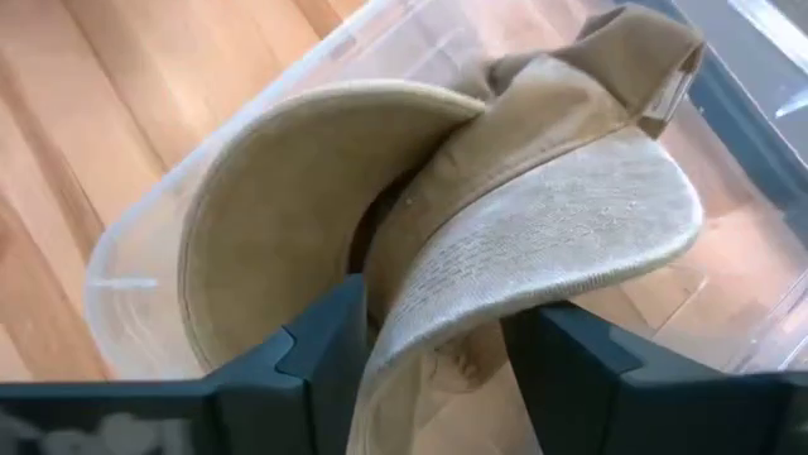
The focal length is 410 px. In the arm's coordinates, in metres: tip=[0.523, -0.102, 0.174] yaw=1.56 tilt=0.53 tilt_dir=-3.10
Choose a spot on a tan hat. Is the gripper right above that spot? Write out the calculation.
Tan hat: pixel (506, 216)
Going straight down, the gripper lands at: (443, 298)
Gap right in the picture: about 0.017 m
Gap up in the picture: about 0.021 m
Picture right, in the arm's axes = (cos(yaw), sin(yaw)) = (cos(1.56), sin(1.56)) = (0.011, 1.000)
Picture up, in the arm's axes = (-sin(yaw), cos(yaw)) = (-1.000, 0.011)
Move = gap right * picture right + gap up * picture up = 0.017 * (0.011, 1.000) + 0.021 * (-1.000, 0.011) = (-0.021, 0.017) m
Goal = tip + move = (0.523, -0.102) + (-0.021, 0.017) = (0.502, -0.085) m
Length of the move = sqrt((-0.021)^2 + 0.017^2) = 0.027 m
Lined up (within 0.02 m)? 0.027 >= 0.02, so no
